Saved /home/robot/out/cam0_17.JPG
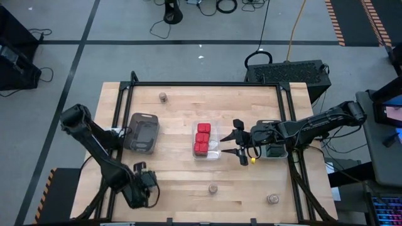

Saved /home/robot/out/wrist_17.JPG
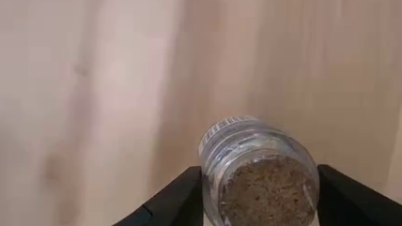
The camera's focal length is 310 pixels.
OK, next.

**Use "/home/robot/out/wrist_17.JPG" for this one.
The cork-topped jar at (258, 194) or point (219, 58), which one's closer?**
the cork-topped jar at (258, 194)

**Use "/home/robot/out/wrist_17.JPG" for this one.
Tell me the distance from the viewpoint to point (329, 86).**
~17.1 centimetres

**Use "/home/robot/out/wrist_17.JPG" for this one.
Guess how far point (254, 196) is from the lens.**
~8.9 centimetres

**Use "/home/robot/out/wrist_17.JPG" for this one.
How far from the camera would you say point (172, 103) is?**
~17.0 centimetres

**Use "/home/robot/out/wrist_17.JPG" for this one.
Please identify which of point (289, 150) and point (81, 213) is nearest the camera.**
point (289, 150)

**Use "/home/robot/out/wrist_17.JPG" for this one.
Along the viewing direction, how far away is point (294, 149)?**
~9.2 centimetres

